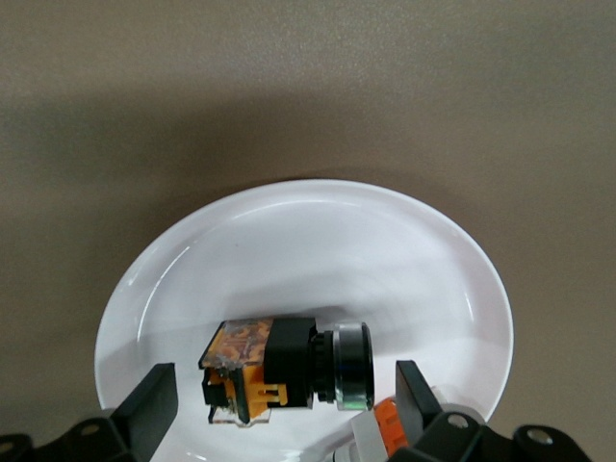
- From this vantage point, how far off is the spot at pixel column 330, row 212?
A) 0.16 m B) 0.07 m
- A
- What's the distance to the spot at pixel column 173, row 171 from the camera position?
A) 0.07 m B) 0.15 m
- B
- Checking: how far is the spot at pixel column 309, row 378 from my camera right now?
A) 0.15 m B) 0.30 m
- A
- Camera distance of the spot at pixel column 454, row 103?
A) 0.15 m B) 0.28 m
- A
- How far from the spot at pixel column 330, row 212 is the spot at pixel column 454, row 103?
A) 0.10 m B) 0.04 m C) 0.07 m D) 0.03 m
- C
- How far from the spot at pixel column 309, row 378 is the spot at pixel column 587, row 63?
A) 0.17 m B) 0.33 m C) 0.65 m
- A
- What depth would a depth sensor at the camera report for the spot at pixel column 523, row 53?
A) 0.09 m B) 0.14 m
- B
- depth of the spot at pixel column 561, row 127
A) 0.16 m B) 0.23 m
- A
